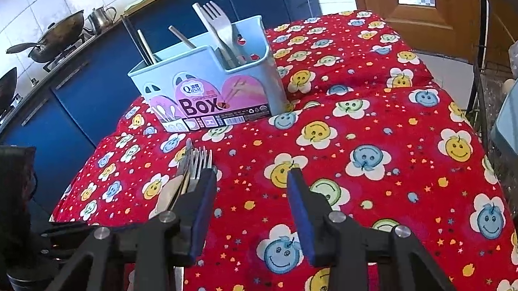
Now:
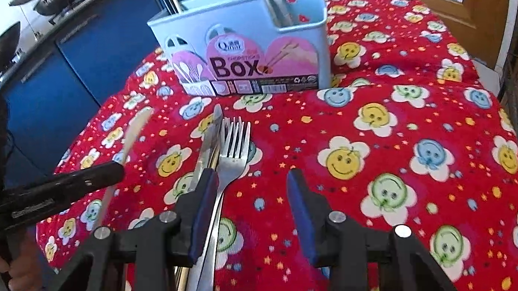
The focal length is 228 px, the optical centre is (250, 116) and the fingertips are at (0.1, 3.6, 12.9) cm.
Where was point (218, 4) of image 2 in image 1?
[178, 56]
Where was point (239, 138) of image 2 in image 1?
[204, 163]
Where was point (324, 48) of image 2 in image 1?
[270, 81]
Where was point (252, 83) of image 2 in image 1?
[215, 118]
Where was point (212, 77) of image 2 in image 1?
[184, 116]
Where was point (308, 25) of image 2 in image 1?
[251, 64]
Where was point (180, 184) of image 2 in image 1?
[160, 204]
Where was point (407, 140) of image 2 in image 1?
[343, 149]
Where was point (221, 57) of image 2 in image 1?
[187, 98]
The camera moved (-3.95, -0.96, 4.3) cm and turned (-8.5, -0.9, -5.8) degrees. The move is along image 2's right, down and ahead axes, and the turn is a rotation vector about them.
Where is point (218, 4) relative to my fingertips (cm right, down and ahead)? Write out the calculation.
Same point in image 1: (178, 56)
Lens distortion: too large to triangulate
Estimated depth ~ 18.3 cm
Right of the camera ~ -2.8 cm
Down from the camera ~ -9.9 cm
Offset = (right, down, depth) - fingertips = (-2.8, -9.9, 18.3) - (0.1, 3.6, 12.9) = (-2.9, -13.5, 5.4) cm
Between the fingers? no
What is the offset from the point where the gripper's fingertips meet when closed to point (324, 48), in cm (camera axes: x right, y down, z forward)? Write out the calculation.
Same point in image 1: (270, 81)
Lens distortion: too large to triangulate
Estimated depth ~ 20.0 cm
Right of the camera ~ 7.0 cm
Down from the camera ~ -6.5 cm
Offset = (right, down, depth) - fingertips = (7.0, -6.5, 20.0) - (0.1, 3.6, 12.9) = (6.9, -10.1, 7.1) cm
Between the fingers? no
